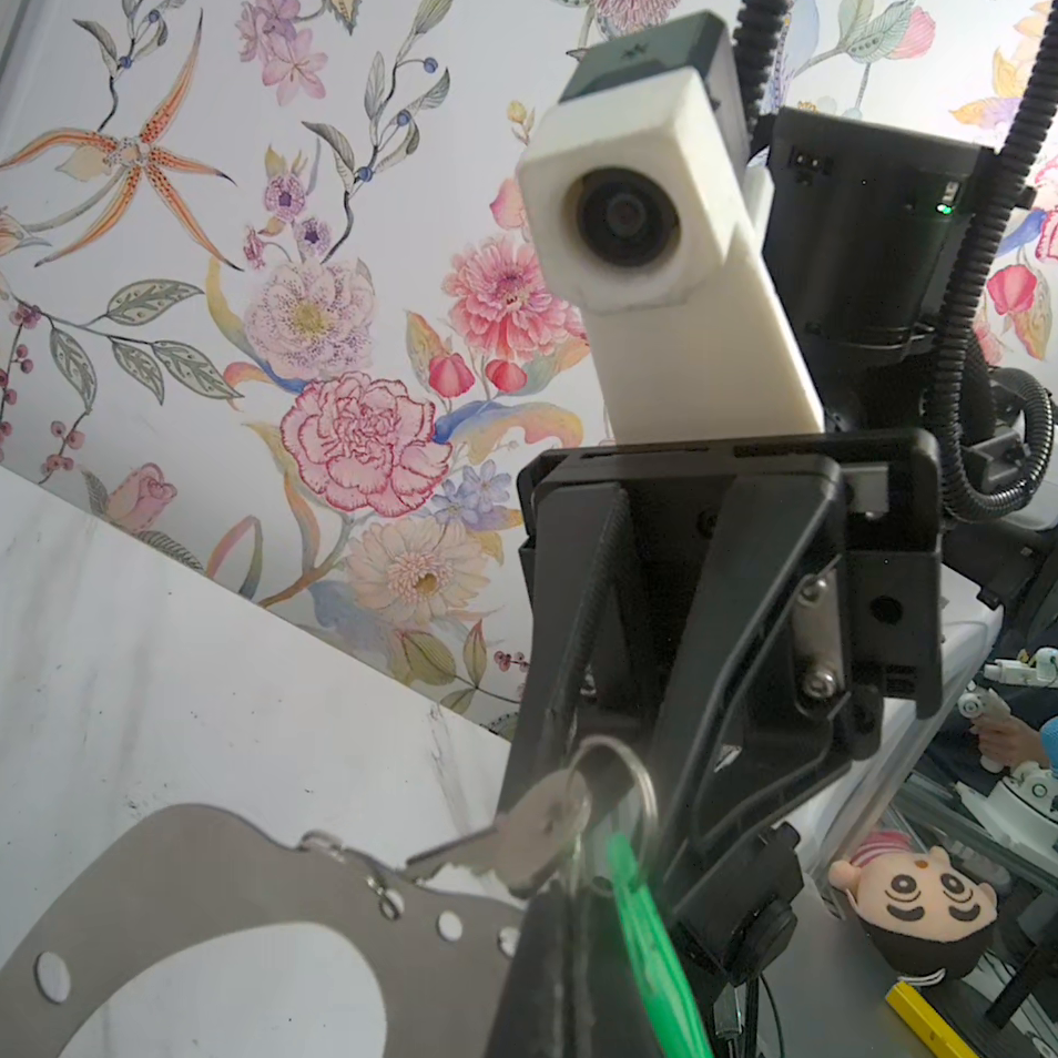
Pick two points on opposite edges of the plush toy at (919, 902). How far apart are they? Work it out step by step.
Physical size ≈ 10.2 cm
Opposite edges: (871, 937), (961, 874)
Size in pixels = √((961 − 871)² + (937 − 874)²) = 110 px
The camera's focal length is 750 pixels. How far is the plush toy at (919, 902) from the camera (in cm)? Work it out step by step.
Depth = focal length × physical size / size in pixels = 750 × 10.2 / 110 = 69.5 cm
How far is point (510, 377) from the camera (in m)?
0.710
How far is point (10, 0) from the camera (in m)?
0.628
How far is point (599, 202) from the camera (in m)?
0.133
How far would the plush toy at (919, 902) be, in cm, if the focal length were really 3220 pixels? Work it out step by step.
Depth = focal length × physical size / size in pixels = 3220 × 10.2 / 110 = 298.6 cm
